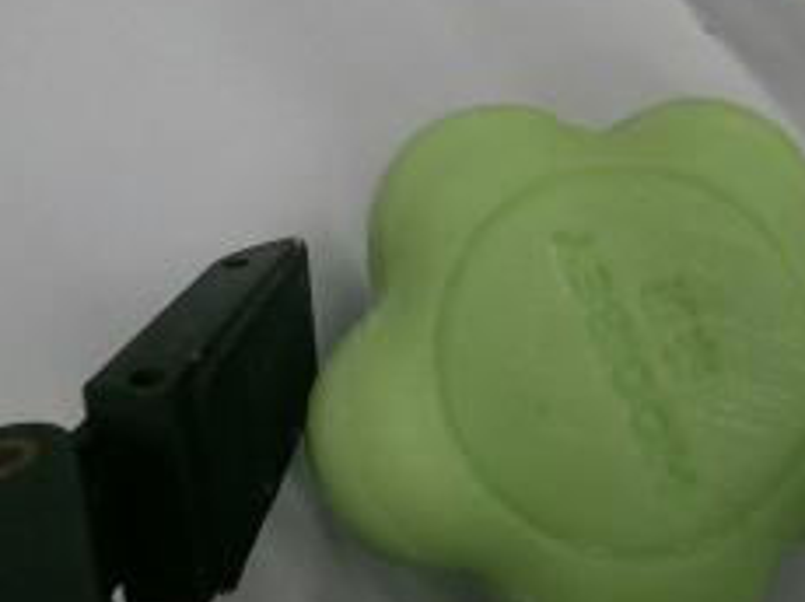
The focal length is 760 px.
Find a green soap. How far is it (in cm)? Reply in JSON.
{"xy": [614, 407], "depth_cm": 7.3}
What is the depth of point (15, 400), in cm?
10.0
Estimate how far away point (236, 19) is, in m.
0.116
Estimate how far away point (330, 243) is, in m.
0.109
